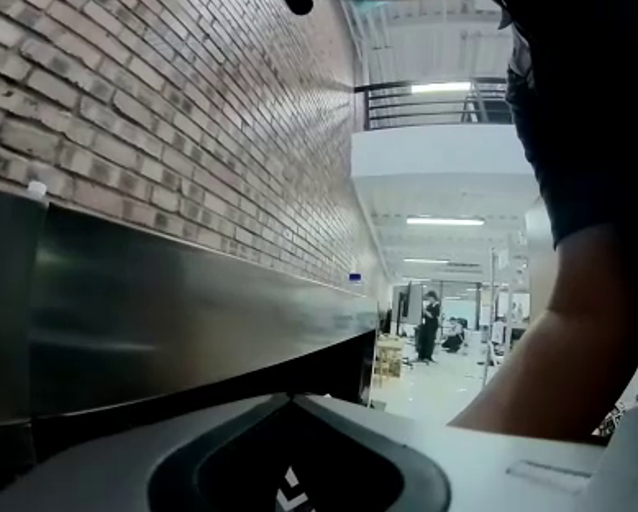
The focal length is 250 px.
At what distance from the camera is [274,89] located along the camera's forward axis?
3.739 ft

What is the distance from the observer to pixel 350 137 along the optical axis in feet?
9.12

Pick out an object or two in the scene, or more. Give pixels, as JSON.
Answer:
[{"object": "brick wall", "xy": [94, 27]}]

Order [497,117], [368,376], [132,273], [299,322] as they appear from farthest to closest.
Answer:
[497,117] > [368,376] > [299,322] > [132,273]

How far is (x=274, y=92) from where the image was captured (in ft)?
3.74

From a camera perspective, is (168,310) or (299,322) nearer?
(168,310)

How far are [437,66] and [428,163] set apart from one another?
116.34 inches

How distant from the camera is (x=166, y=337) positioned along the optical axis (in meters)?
0.10

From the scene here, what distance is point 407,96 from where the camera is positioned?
3032 millimetres

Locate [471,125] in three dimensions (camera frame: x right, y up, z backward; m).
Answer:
(1.724, 1.471, -2.462)

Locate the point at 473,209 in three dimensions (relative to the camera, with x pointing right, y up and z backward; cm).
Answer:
(223.6, 69.9, -335.6)

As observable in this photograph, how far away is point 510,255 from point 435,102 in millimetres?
2110

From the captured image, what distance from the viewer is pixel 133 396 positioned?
7.8 centimetres

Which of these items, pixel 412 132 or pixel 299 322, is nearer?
pixel 299 322

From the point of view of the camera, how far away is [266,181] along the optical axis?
1.09 m

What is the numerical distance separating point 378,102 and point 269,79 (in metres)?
2.62

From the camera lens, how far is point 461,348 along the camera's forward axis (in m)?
4.51

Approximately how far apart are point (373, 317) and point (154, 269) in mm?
558
